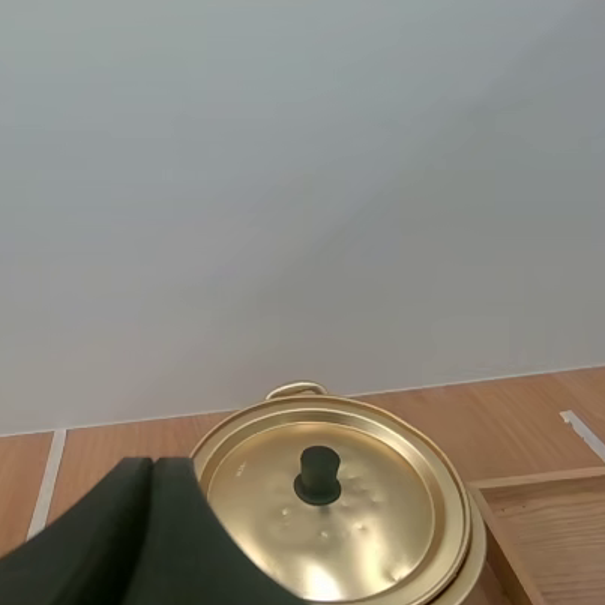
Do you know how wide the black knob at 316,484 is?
0.025 meters
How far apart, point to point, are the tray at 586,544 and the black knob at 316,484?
0.195 meters
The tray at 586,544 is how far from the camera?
0.375 meters
